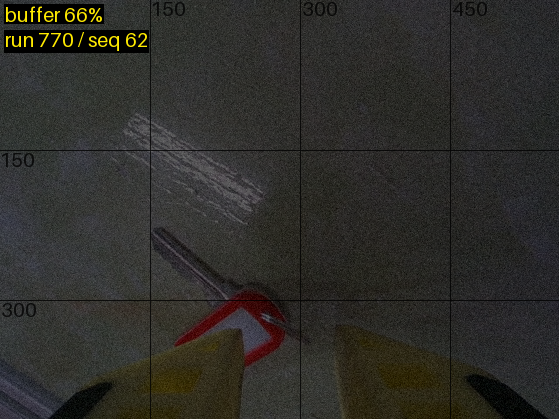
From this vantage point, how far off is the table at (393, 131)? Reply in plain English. In camera coordinates, the table at (393, 131) has a depth of 8.4 centimeters.
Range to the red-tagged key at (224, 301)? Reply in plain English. The distance between the lens and the red-tagged key at (224, 301) is 11.1 centimeters.
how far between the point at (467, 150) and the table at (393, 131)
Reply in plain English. As the crow flies, the point at (467, 150) to the table at (393, 131) is 1.8 centimeters.
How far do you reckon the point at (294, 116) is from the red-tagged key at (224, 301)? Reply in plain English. The 3D distance between the point at (294, 116) and the red-tagged key at (224, 301) comes to 6.3 centimeters.
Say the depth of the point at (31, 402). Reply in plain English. The distance from the camera to the point at (31, 402) is 16.0 centimeters.
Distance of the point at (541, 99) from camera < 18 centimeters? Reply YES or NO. YES
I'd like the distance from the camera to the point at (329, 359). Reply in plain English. The depth of the point at (329, 359) is 11.1 centimeters.
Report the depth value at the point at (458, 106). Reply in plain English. The point at (458, 106) is at a depth of 7.9 centimeters.
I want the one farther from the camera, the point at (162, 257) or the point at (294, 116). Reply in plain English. Comparing how far the point at (162, 257) and the point at (294, 116) are from the camera, the farther is the point at (162, 257).
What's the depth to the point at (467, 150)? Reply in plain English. The point at (467, 150) is at a depth of 8.2 centimeters.
